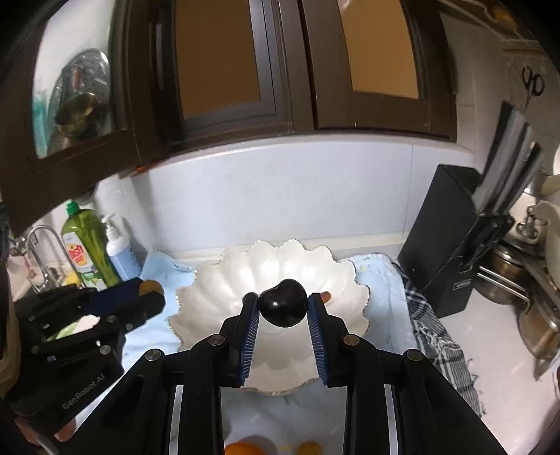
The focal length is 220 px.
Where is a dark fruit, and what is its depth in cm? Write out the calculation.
Position in the image: (282, 305)
Endpoints: (263, 317), (306, 292)
Size in the image = sqrt((306 - 263)**2 + (317 - 292)**2) = 50 px
Actual size ~ 2.7 cm
Depth = focal length * actual size / size in the image = 220 * 2.7 / 50 = 11.9 cm
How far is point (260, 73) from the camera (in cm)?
37.1
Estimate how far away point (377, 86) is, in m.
0.323
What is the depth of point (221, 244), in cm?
42.7
